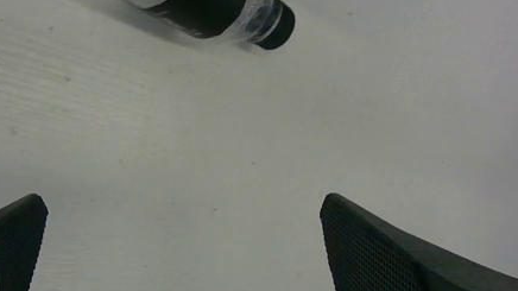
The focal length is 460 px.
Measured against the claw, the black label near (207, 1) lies right.
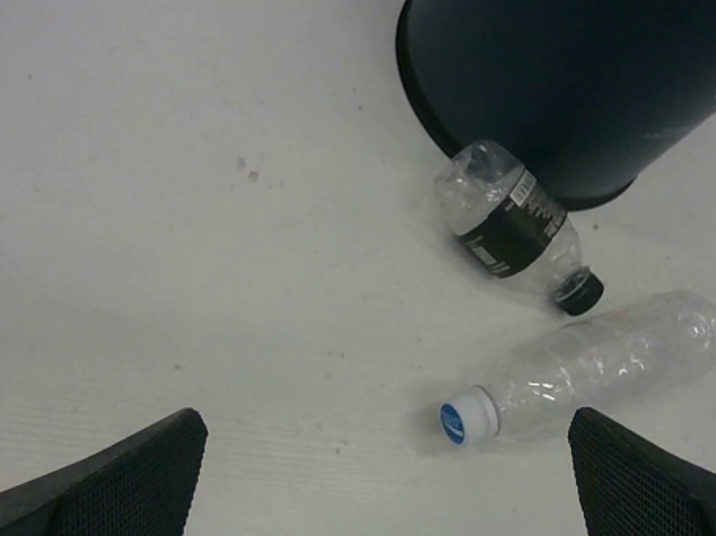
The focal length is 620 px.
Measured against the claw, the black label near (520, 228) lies right.
